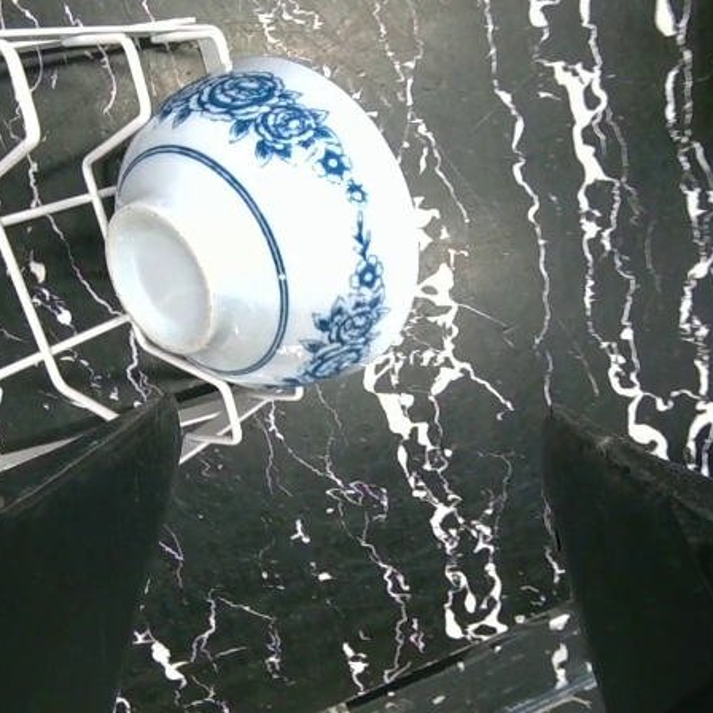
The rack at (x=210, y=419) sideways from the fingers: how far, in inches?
Left 3 inches

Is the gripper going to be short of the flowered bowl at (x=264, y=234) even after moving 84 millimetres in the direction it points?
Nope

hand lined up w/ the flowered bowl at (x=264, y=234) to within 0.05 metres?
Yep

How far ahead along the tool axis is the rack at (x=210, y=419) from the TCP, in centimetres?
Approx. 8 centimetres

